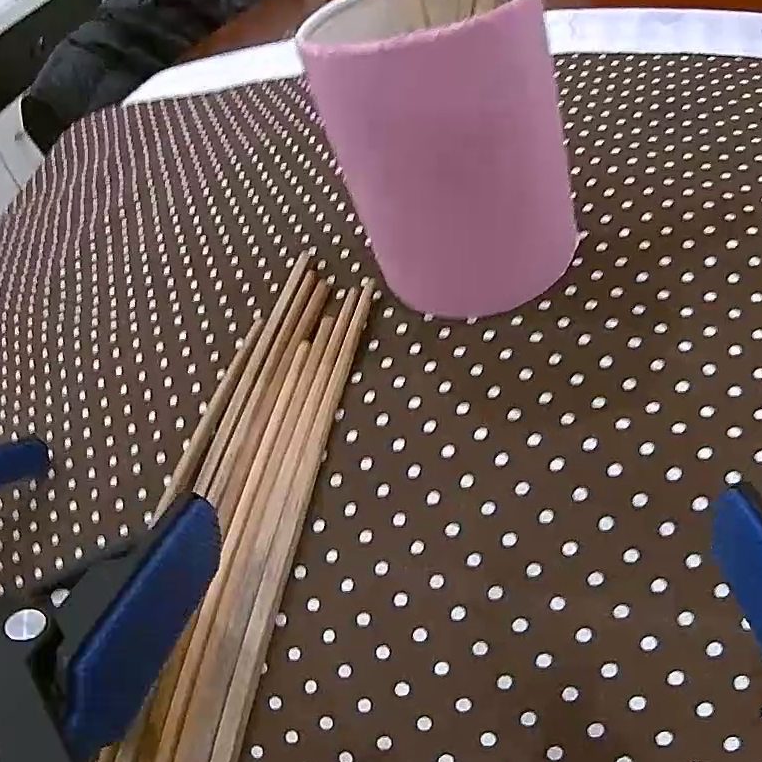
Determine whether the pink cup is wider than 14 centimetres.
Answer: no
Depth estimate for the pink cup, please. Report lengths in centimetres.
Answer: approximately 17.3 centimetres
